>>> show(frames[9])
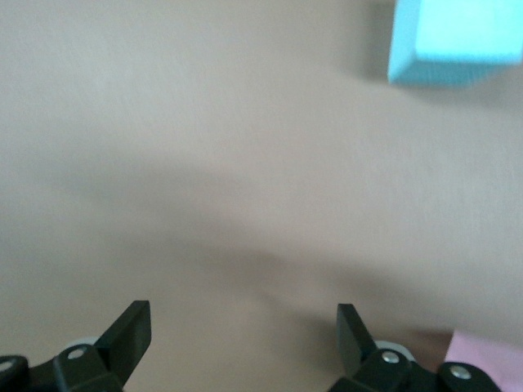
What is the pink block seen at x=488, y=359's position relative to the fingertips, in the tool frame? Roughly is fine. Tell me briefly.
Looks like 19 cm right, 7 cm down and 8 cm forward.
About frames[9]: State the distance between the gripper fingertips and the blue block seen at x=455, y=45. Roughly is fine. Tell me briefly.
My estimate: 20 cm.
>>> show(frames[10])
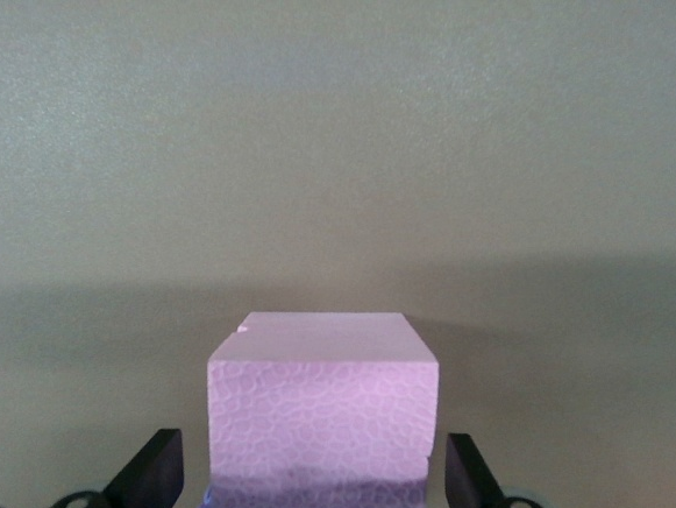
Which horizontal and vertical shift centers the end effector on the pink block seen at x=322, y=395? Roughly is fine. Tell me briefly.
Slide 1 cm right and 4 cm up.
